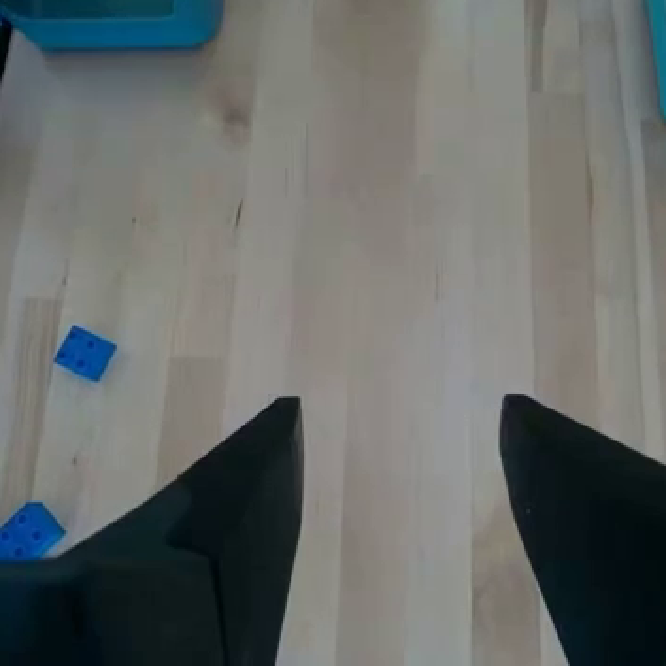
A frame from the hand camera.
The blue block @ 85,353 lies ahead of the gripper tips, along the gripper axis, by thirteen inches.
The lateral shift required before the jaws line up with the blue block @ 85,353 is eight inches to the left.
